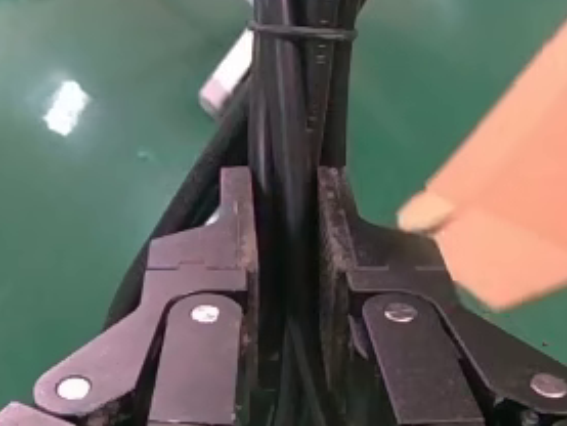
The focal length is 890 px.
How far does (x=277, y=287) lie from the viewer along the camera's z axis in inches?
6.47

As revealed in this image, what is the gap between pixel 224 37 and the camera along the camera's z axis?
78.11 inches

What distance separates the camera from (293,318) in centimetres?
16.4

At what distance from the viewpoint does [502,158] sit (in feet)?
1.867

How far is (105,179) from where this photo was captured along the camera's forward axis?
1938mm

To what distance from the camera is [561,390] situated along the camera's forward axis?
111mm

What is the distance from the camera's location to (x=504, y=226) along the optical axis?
0.503m

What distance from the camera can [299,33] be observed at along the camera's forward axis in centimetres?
15.2

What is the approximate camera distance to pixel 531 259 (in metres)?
0.457

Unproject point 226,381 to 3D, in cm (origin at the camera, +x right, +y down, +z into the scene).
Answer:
(-0.7, 2.0, 10.7)
